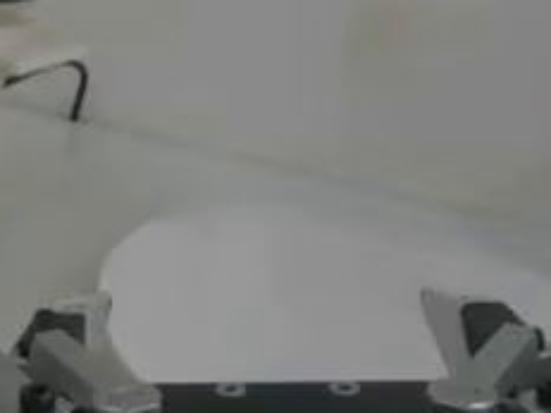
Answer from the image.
Q1. Which is the more faraway one, the point at (261, 356) or the point at (425, 158)?
A1. The point at (425, 158).

Q2. Given 0.9 m, is the point at (129, 309) nearer the camera than that? Write 1 for yes and 0 for no.
A2. 1

Q3. Compute the norm of the vector from the point at (65, 249) to the point at (129, 309). No need to be exact.
A3. Around 0.10 m.

